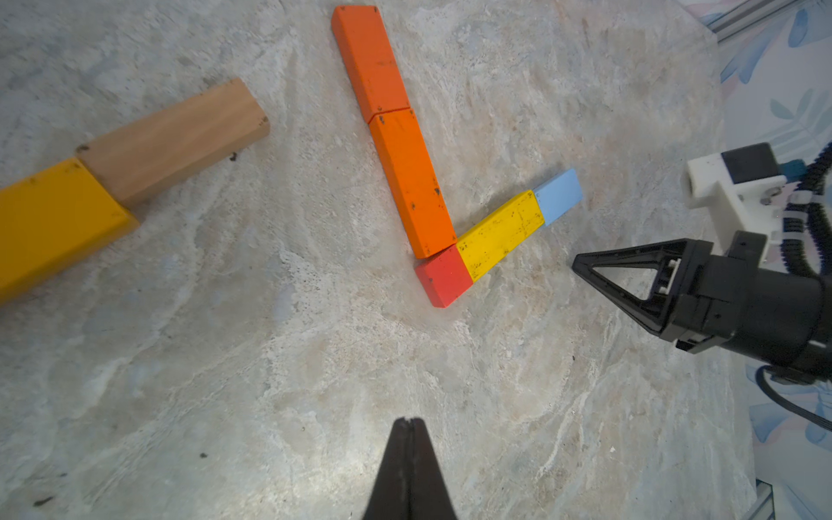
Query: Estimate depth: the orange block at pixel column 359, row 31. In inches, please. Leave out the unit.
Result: 6.9
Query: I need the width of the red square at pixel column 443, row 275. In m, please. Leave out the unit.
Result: 0.032
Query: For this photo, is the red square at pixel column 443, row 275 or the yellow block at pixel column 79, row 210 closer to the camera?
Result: yellow block
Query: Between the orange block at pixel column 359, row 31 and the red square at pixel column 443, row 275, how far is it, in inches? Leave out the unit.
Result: 5.9
